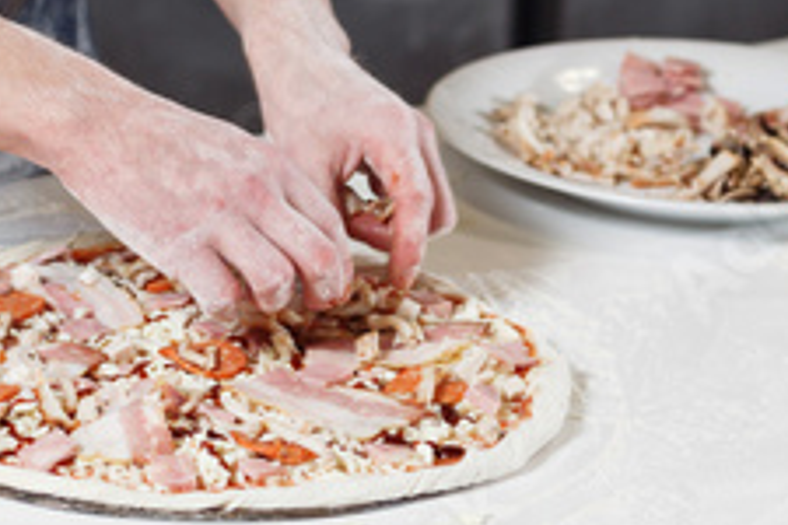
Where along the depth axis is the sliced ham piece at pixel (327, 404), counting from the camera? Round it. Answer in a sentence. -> The camera sees the sliced ham piece at pixel (327, 404) at a depth of 1.5 m.
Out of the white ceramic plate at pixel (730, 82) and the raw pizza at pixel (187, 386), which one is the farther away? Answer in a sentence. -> Comparing how far the white ceramic plate at pixel (730, 82) and the raw pizza at pixel (187, 386) are from the camera, the farther is the white ceramic plate.
